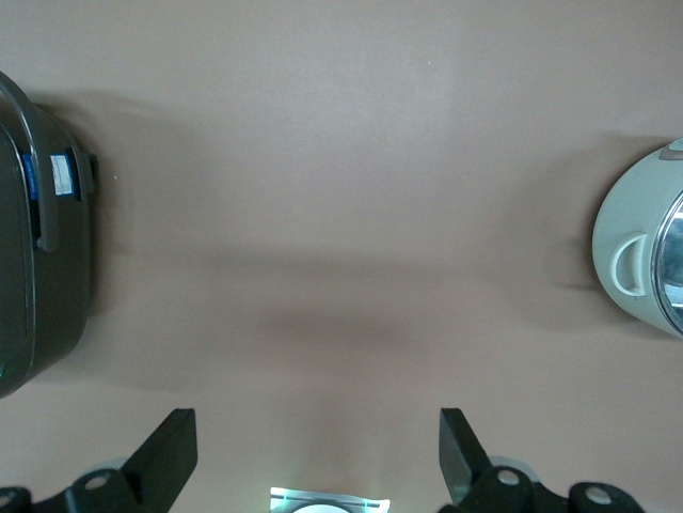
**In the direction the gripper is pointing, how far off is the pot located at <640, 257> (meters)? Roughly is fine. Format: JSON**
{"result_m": 0.29}

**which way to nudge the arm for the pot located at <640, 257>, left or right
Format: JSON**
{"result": "right"}

